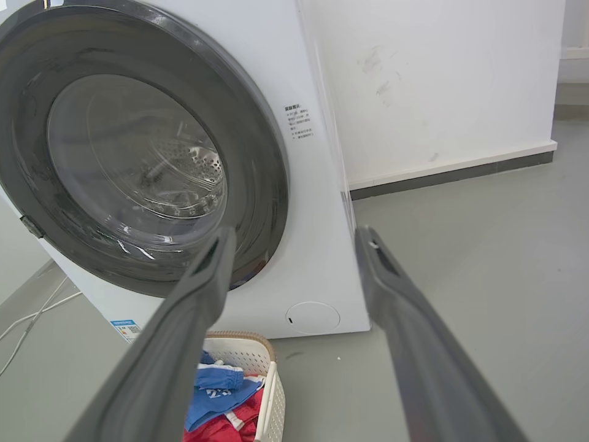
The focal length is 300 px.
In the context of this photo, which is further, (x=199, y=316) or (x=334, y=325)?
(x=334, y=325)

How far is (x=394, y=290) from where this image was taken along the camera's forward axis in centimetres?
8.4

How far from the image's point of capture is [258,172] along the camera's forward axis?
409 millimetres

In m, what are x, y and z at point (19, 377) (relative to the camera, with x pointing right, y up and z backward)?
(-0.815, -0.466, -0.859)

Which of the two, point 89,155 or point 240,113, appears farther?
point 89,155

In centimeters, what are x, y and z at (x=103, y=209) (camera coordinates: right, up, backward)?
(-35.9, 2.1, -56.1)

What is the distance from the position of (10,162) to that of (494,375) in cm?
89.7

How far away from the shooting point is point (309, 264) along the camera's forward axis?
0.551 meters

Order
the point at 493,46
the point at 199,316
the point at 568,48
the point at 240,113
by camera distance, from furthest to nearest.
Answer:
1. the point at 568,48
2. the point at 493,46
3. the point at 240,113
4. the point at 199,316

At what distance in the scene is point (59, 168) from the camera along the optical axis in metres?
0.504

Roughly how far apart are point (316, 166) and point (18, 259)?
1359 mm

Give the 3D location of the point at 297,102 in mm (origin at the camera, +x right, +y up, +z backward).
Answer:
(3, 153, -391)

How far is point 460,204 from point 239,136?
82.8 centimetres

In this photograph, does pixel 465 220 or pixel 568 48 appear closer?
pixel 465 220

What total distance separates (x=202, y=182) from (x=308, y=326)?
375 millimetres

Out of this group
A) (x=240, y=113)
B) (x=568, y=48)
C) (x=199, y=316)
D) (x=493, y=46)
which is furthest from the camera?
(x=568, y=48)

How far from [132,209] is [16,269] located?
3.255 feet

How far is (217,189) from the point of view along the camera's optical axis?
1.737 ft

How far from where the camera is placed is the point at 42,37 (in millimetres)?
347

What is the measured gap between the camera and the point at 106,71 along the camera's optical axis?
0.379 meters

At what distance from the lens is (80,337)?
932mm

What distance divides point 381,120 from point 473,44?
31.0cm

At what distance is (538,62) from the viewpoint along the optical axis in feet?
2.781
